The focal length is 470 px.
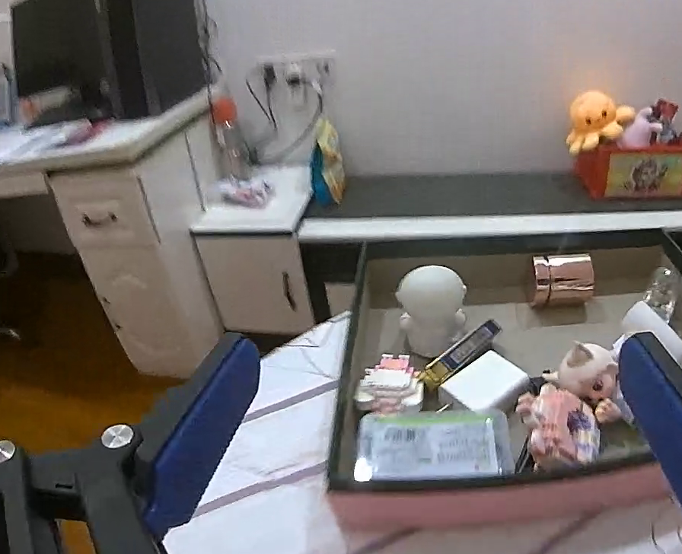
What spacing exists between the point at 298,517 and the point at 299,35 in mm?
1246

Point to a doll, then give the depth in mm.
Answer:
(574, 383), 255 mm

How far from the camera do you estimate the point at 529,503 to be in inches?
8.34

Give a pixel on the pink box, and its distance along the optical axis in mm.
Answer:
[490,501], 212 mm

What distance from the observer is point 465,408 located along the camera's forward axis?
27.6 cm

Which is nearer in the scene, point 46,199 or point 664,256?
point 664,256

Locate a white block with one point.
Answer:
(488,381)

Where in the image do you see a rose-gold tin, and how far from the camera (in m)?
(560, 278), 0.344 m

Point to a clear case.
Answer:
(435,445)

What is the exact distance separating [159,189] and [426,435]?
3.138ft

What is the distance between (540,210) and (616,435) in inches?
37.41

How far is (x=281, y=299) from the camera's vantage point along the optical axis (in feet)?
4.106

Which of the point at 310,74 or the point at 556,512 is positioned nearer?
the point at 556,512

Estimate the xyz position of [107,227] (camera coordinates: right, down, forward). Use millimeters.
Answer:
(-566, -97, 1026)

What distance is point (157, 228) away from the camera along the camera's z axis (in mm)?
1034

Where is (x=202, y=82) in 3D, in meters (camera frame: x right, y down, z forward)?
(-0.423, -0.538, 1.238)

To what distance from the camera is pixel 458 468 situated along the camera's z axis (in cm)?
23.0

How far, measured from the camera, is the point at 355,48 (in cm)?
119.0

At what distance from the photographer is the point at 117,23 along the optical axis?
0.939 m

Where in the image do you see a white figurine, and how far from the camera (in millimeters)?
(432, 307), 316 millimeters

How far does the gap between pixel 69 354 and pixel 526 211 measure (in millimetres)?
1543

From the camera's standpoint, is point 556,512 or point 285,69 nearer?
point 556,512

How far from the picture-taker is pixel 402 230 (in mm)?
1105
